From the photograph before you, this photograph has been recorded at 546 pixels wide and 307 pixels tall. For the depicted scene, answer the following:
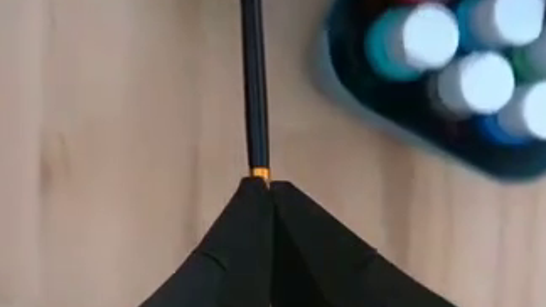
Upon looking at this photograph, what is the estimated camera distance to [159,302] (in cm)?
6.1

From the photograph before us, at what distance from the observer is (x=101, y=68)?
308 mm

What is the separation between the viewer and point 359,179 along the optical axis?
0.349 metres

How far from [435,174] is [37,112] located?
0.814 ft

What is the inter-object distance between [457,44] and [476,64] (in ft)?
0.071

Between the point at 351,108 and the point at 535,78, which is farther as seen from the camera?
the point at 351,108

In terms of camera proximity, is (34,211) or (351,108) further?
(351,108)

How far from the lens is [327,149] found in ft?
1.124

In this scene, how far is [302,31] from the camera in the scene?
335mm

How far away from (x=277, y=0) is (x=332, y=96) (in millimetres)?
68

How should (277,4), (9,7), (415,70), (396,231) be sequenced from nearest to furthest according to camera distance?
(415,70), (9,7), (277,4), (396,231)

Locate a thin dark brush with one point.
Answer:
[251, 10]

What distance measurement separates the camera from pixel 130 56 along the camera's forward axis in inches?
12.26

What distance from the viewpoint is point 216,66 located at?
0.324 m

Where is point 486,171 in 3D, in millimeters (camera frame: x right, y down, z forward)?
(111, 9, 298)

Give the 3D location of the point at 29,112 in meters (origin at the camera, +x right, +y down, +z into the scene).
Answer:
(-0.139, -0.024, 0.299)

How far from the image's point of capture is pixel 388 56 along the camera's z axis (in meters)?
0.258

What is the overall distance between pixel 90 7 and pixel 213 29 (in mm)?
72
